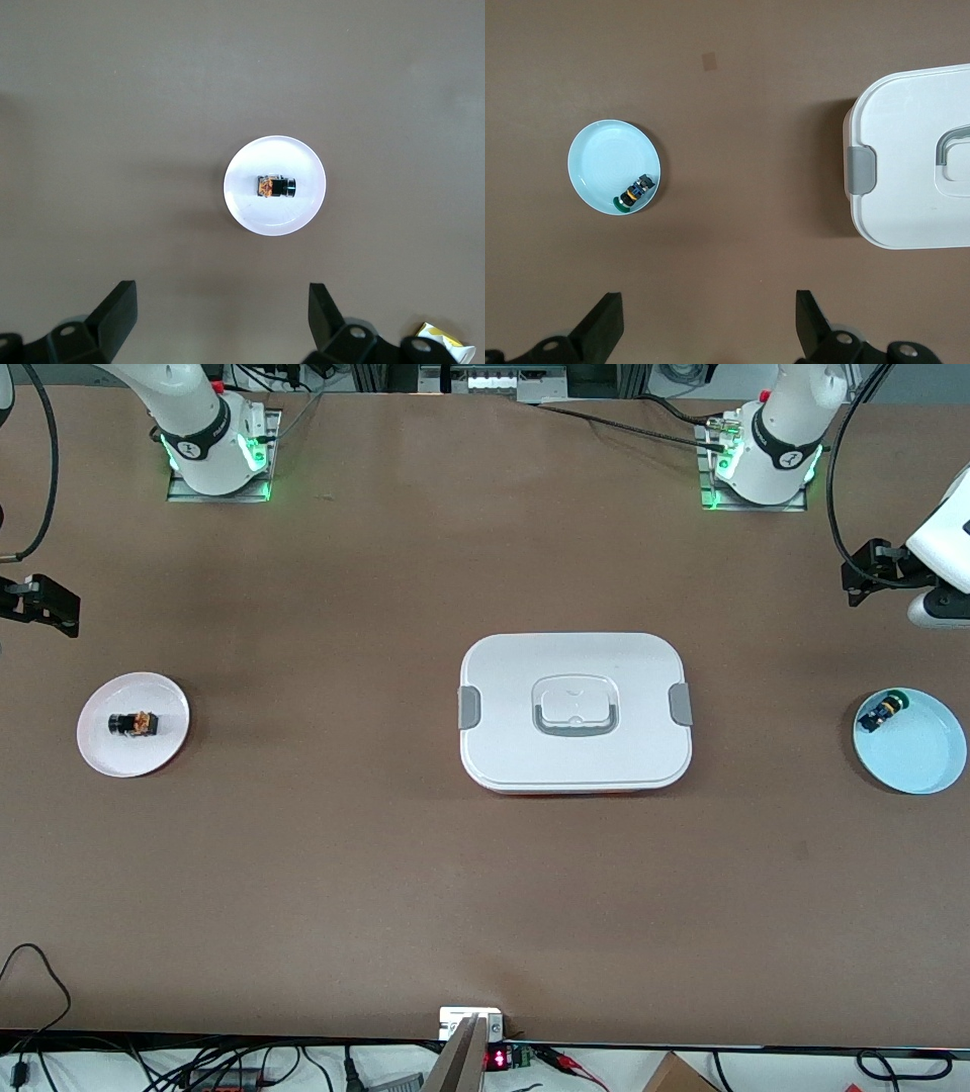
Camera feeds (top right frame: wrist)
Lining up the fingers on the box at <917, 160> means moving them 0.253 m right and 0.075 m up.
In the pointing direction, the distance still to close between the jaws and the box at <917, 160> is 0.222 m.
